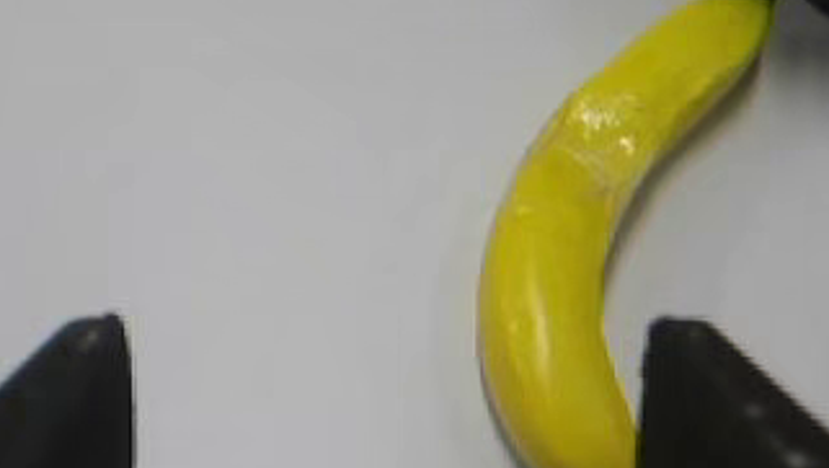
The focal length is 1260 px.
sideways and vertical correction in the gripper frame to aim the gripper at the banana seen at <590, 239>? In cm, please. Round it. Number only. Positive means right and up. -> (6, -10)
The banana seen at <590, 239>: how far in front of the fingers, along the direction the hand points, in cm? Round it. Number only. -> 23
